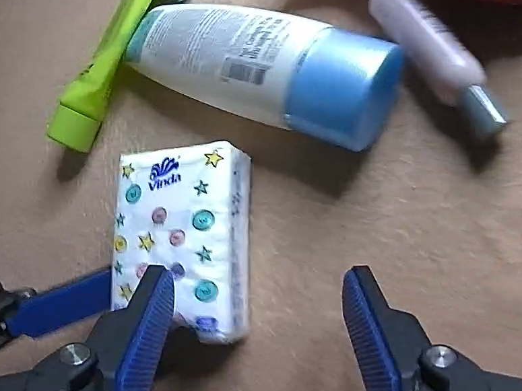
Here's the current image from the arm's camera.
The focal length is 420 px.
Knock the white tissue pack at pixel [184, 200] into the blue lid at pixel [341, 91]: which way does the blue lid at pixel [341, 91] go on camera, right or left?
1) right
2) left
1) right
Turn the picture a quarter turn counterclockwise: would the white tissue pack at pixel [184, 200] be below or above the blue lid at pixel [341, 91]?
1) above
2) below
2) below
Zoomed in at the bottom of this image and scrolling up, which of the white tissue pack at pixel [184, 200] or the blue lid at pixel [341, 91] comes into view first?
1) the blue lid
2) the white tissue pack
2) the white tissue pack
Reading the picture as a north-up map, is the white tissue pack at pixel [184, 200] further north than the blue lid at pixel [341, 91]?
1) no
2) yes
1) no
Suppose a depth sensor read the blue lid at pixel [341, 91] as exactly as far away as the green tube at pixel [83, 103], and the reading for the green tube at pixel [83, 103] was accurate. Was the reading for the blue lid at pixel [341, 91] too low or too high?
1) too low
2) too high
2) too high
